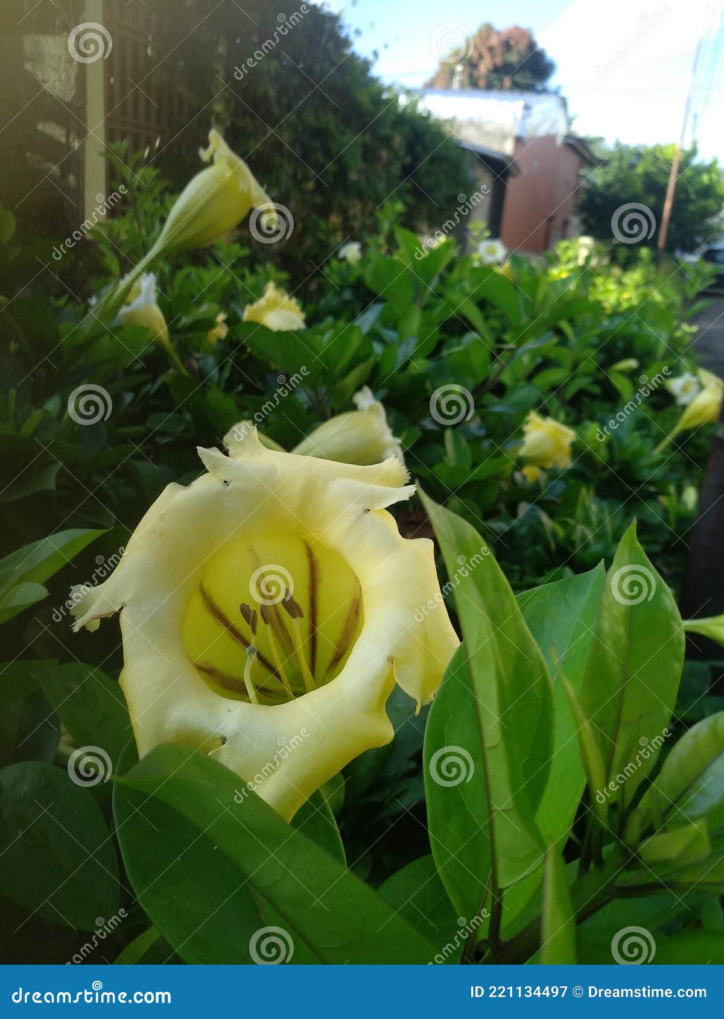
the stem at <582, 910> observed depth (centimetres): 43.1
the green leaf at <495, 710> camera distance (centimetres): 42.1
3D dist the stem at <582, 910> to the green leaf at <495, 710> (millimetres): 95
